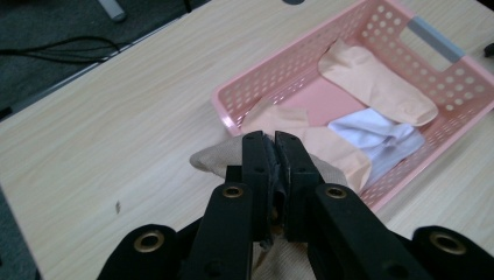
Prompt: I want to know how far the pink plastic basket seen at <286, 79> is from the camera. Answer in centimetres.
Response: about 38.3 cm

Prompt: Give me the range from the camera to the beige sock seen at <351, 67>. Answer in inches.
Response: about 15.7 in

